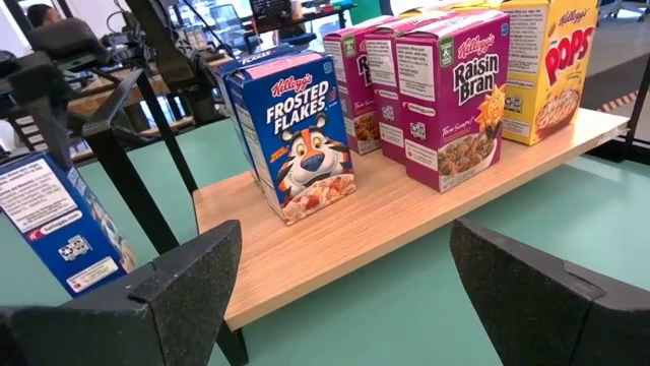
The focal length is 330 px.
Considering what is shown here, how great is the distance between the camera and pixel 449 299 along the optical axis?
23.7 centimetres

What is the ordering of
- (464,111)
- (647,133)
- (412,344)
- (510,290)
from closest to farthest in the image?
(510,290) < (412,344) < (464,111) < (647,133)

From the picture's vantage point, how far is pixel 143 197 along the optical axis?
0.508 feet

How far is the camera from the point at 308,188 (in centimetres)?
27.0

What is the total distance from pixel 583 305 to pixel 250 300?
0.619 feet

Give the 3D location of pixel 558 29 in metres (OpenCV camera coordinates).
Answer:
(0.178, -0.116, 0.248)

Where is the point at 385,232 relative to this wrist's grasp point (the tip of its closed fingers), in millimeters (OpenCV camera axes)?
(35, 18, 135)

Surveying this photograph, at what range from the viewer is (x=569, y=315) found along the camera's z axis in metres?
0.063

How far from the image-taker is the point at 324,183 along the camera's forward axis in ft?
0.906

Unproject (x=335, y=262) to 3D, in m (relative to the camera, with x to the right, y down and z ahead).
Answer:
(0.008, 0.055, 0.228)

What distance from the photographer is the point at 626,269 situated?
8.69 inches

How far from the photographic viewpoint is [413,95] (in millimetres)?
245

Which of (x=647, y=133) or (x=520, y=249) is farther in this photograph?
(x=647, y=133)

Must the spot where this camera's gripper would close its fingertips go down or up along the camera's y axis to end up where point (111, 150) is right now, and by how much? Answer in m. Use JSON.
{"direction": "up", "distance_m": 0.032}

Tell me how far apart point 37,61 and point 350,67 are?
25.1 cm

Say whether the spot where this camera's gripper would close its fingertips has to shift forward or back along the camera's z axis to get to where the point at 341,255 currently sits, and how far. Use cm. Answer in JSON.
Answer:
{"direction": "forward", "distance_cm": 12.3}

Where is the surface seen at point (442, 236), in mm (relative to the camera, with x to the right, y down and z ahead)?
(104, 47, 290)

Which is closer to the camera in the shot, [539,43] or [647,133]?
[539,43]

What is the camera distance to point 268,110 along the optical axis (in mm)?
231

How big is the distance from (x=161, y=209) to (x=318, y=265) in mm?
278

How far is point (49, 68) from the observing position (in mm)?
256

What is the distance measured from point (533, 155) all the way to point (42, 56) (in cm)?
40.9

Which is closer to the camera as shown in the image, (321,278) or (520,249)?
(520,249)

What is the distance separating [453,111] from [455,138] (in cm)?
2.3

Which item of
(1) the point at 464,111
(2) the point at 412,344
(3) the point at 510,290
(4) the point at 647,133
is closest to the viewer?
(3) the point at 510,290

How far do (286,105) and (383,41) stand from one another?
96mm

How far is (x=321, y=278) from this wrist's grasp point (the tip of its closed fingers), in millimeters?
123
